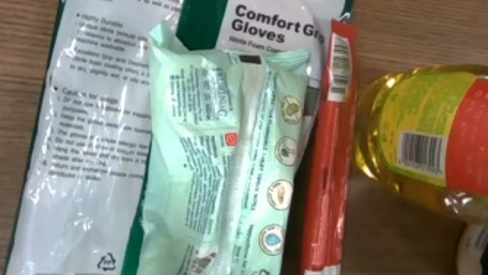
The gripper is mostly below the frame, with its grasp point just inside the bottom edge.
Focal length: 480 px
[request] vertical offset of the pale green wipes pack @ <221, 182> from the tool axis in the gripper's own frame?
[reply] 4.3cm down
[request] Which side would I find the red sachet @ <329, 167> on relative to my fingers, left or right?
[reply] right
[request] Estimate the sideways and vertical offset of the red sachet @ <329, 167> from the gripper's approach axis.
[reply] 4.6cm right; 6.2cm down
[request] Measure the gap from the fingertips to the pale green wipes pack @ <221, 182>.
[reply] 9.6cm
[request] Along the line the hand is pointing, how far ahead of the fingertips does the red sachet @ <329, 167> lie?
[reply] 12.2cm
